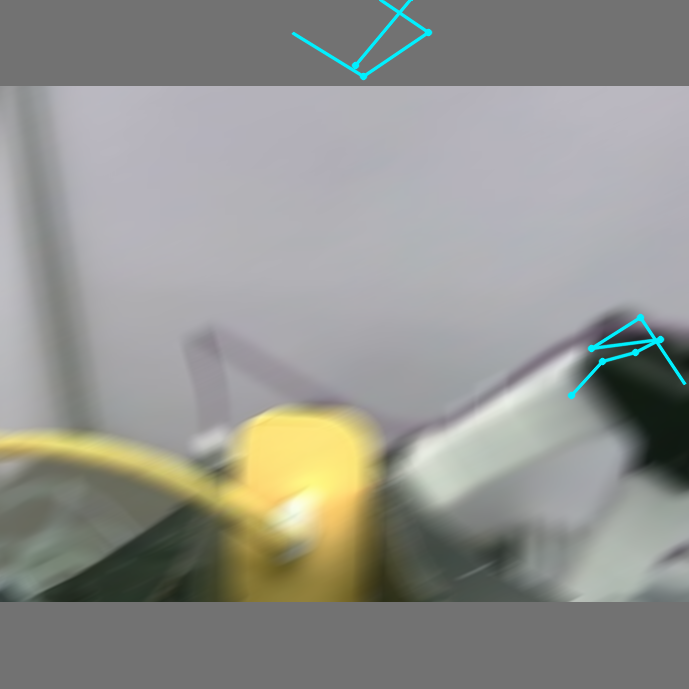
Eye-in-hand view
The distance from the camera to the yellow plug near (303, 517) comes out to 116 millimeters.
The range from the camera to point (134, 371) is 984 millimeters.
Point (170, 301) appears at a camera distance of 913 millimeters.
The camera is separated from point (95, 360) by 997 millimeters.
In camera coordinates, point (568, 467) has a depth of 850 millimeters.
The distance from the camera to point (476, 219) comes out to 754 millimeters.
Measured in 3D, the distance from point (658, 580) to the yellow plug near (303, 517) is 866 millimeters.
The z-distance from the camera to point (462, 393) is 847 millimeters.
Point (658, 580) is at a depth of 823 millimeters.
